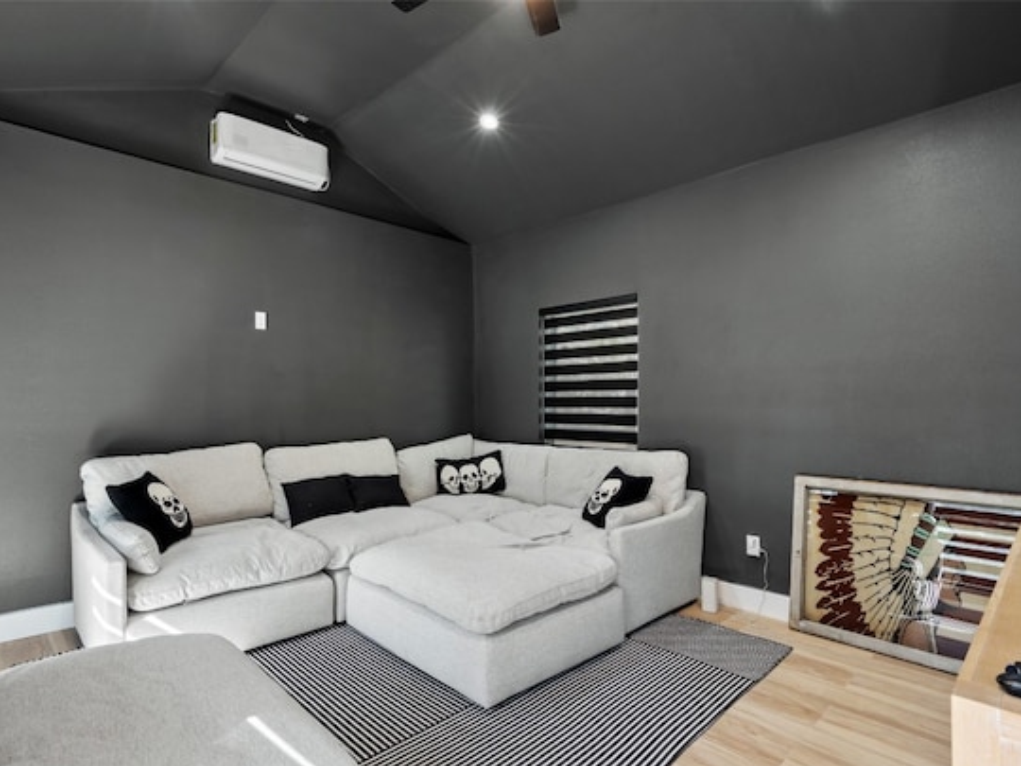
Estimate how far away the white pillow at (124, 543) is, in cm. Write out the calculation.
Edges: (111, 518), (157, 572)
Real size ≈ 31.6 cm
Apparent size = √((157 − 111)² + (572 − 518)²) = 71 px
Focal length ≈ 560 px
Depth = focal length × real size ÷ apparent size = 560 × 31.6 ÷ 71 = 249.2 cm
